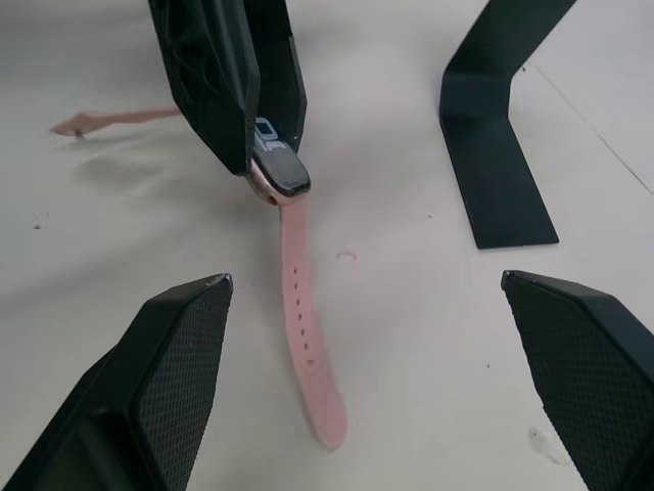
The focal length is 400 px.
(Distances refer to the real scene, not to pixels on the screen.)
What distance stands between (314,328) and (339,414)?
0.039m

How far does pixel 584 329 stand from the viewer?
0.231ft

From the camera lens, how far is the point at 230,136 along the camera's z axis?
0.398 ft

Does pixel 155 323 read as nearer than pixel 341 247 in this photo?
Yes

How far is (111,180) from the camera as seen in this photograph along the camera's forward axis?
0.658 feet

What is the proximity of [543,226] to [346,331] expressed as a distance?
0.474 feet

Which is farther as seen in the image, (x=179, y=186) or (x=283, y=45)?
(x=179, y=186)

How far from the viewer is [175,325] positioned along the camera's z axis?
0.225 ft

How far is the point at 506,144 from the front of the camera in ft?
0.875

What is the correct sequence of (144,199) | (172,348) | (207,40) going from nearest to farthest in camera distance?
(172,348) → (207,40) → (144,199)

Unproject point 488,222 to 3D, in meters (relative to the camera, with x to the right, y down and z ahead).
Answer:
(0.095, -0.013, 0.237)

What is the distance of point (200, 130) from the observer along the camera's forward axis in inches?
4.87

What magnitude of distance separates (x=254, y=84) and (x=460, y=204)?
0.161 m

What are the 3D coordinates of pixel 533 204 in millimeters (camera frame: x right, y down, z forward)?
(129, -25, 251)

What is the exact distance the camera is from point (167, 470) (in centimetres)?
6.3

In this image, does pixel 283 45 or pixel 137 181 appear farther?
pixel 137 181

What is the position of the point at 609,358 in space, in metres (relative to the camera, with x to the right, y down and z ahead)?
(0.046, 0.018, 0.064)

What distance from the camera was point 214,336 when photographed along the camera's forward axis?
89 mm

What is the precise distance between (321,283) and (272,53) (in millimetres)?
104

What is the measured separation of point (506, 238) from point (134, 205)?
0.669ft

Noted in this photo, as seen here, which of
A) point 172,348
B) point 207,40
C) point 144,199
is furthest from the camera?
point 144,199

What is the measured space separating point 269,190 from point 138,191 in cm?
10.1

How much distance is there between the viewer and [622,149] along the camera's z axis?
29.8 cm
